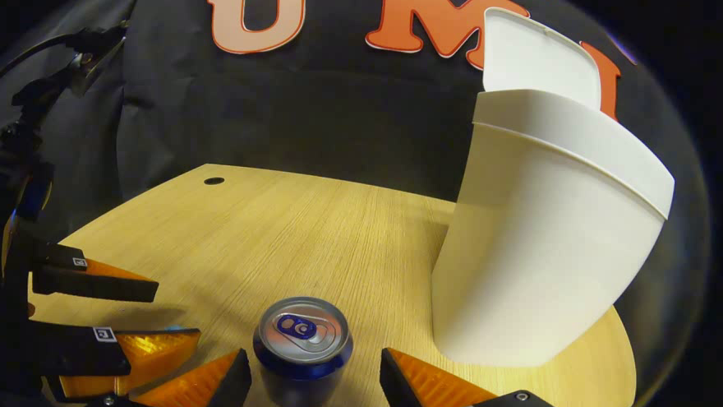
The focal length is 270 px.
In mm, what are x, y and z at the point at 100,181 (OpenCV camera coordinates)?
(-666, -111, 431)

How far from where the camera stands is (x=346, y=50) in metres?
0.498

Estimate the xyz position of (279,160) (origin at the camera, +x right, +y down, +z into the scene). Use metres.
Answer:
(-0.227, -0.144, 0.717)

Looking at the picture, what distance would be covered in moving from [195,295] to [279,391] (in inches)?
8.14

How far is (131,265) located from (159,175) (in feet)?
1.594

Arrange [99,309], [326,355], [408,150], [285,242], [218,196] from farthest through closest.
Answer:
1. [408,150]
2. [218,196]
3. [285,242]
4. [99,309]
5. [326,355]

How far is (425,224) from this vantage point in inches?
21.05

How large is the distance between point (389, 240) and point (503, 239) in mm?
283

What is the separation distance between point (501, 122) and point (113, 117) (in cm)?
81.8

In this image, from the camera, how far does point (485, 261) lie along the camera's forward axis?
0.205 metres

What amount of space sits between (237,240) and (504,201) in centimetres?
38.7

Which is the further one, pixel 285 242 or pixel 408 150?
pixel 408 150

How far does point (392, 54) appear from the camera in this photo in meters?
0.486

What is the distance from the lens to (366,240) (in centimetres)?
45.3

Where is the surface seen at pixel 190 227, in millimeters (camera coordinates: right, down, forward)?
(-313, 40, 407)

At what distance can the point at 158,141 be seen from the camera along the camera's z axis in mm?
588

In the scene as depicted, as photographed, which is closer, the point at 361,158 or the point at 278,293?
the point at 278,293

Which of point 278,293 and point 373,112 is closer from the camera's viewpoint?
point 278,293

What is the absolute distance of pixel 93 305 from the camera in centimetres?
18.4

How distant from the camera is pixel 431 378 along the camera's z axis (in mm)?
96

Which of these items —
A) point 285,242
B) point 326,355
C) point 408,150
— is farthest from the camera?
point 408,150

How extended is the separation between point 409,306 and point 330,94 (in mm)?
532

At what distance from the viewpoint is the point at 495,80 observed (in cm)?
28.2
